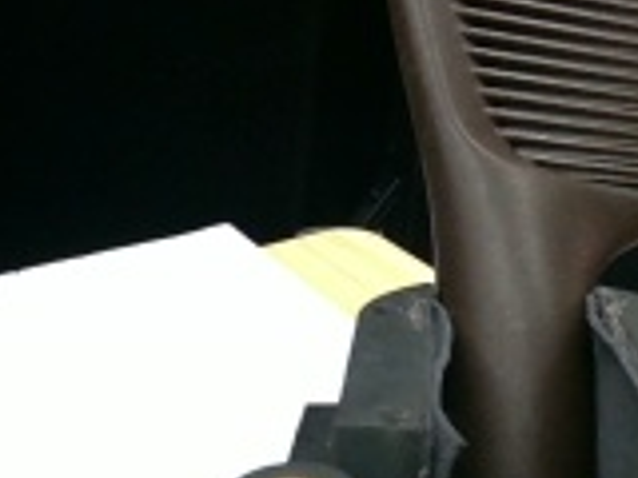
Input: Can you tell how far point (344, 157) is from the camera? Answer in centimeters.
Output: 130.6
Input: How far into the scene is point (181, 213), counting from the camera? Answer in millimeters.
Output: 1104
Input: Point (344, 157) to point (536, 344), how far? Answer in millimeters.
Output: 1222
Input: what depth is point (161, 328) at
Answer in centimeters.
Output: 42.2
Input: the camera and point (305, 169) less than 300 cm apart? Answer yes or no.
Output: yes
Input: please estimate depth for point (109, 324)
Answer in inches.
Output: 16.6
